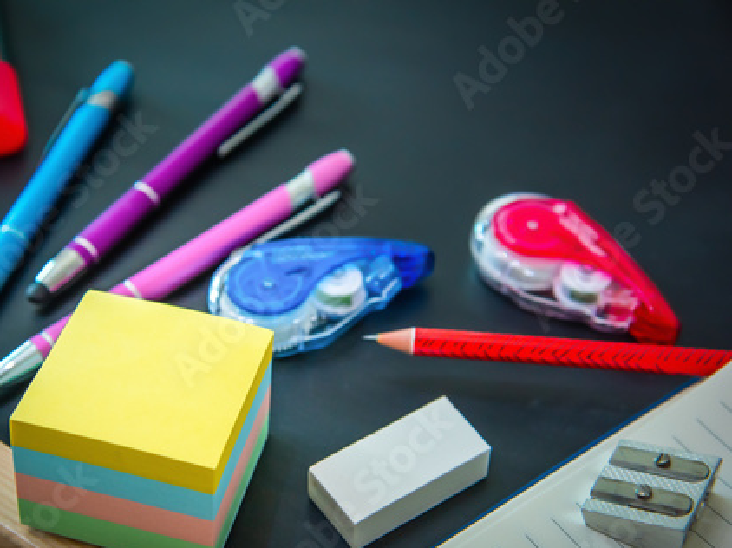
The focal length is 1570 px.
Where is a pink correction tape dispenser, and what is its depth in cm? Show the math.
Location: (568, 267)
Edges: (477, 215), (677, 330)
Apparent span = √((677 − 477)² + (330 − 215)²) = 231 px
Physical span ≈ 7.0 cm
Depth = focal length × physical span / apparent span = 1570 × 7.0 / 231 = 47.6 cm
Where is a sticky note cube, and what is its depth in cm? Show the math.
Location: (143, 430)
Edges: (73, 534), (215, 316)
Apparent span = √((215 − 73)² + (534 − 316)²) = 260 px
Physical span ≈ 6.7 cm
Depth = focal length × physical span / apparent span = 1570 × 6.7 / 260 = 40.5 cm
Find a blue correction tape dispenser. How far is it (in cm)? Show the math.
Location: (314, 285)
Edges: (209, 304), (432, 264)
Apparent span = √((432 − 209)² + (304 − 264)²) = 227 px
Physical span ≈ 6.8 cm
Depth = focal length × physical span / apparent span = 1570 × 6.8 / 227 = 47.0 cm
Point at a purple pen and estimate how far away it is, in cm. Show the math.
Location: (167, 176)
Edges: (28, 297), (302, 54)
Apparent span = √((302 − 28)² + (297 − 54)²) = 366 px
Physical span ≈ 11.6 cm
Depth = focal length × physical span / apparent span = 1570 × 11.6 / 366 = 49.8 cm
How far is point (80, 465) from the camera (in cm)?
40.1
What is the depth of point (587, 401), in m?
0.454
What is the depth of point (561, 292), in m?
0.473
